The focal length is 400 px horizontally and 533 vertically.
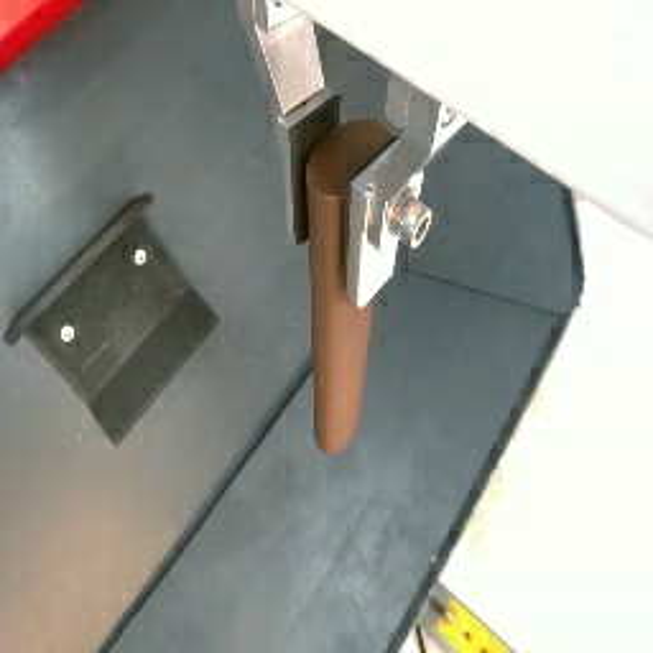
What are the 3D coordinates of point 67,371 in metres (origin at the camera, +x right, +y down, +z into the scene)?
(-0.212, 0.028, 0.332)

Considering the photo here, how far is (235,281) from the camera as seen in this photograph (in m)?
0.414

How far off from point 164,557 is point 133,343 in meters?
0.172

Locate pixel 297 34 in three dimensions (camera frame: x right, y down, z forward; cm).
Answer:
(-0.7, -6.6, 11.9)

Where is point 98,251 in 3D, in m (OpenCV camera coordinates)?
(-0.162, -0.041, 0.290)

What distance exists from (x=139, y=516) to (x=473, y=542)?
1.291ft

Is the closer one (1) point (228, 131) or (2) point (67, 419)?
(2) point (67, 419)

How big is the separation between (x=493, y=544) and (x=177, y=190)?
475mm

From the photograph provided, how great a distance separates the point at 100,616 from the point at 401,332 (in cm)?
38.5

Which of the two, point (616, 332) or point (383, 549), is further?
point (616, 332)

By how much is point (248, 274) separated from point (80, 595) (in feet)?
0.906

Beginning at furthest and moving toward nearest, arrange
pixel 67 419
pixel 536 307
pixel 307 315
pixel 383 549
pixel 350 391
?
pixel 536 307 > pixel 307 315 > pixel 383 549 > pixel 67 419 > pixel 350 391

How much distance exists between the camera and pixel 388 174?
0.366 feet

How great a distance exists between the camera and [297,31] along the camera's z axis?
0.118 metres

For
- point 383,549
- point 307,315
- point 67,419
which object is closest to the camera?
point 67,419

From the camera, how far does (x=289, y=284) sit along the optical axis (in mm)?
450

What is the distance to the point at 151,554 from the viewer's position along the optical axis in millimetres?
396

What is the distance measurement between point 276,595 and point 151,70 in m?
0.389

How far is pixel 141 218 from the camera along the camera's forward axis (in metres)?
0.351

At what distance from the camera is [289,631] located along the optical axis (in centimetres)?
38.5

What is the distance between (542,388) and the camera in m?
0.545

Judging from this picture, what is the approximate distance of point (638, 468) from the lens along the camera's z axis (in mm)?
427
